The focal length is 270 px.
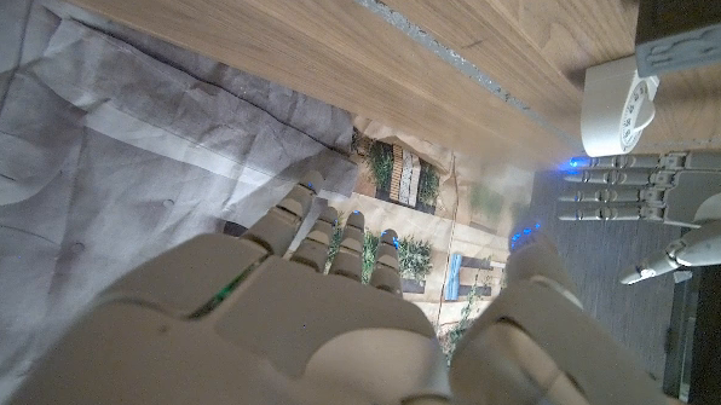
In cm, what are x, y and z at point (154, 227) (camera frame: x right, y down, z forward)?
(-28.9, 3.3, 38.7)

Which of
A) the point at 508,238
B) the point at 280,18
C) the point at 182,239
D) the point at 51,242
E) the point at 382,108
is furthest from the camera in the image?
the point at 508,238

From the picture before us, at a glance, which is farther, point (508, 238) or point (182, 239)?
point (508, 238)

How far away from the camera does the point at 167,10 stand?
315 mm

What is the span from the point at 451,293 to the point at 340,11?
68.5 cm

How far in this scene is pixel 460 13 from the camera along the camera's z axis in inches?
9.94

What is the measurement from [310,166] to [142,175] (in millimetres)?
249

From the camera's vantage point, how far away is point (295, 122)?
50.5 centimetres

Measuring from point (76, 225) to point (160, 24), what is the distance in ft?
0.82

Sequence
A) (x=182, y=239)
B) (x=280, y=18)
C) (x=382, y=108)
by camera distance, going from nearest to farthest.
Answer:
(x=280, y=18) < (x=182, y=239) < (x=382, y=108)

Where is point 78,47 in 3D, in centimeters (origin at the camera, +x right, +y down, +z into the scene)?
(-33.9, -17.1, 34.0)

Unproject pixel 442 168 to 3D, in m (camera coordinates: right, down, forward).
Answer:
(0.222, -0.084, 0.724)

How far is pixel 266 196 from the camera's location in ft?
1.60

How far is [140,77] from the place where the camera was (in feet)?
1.22

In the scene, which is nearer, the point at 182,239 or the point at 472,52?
the point at 472,52

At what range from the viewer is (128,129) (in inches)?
14.35

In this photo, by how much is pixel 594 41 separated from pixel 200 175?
50.7cm

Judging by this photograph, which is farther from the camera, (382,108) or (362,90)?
(382,108)

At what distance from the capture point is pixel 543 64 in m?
0.31

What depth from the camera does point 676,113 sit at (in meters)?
0.37

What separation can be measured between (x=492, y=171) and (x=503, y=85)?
21.80 inches

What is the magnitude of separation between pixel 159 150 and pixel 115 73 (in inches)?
3.81

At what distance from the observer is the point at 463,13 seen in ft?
0.83
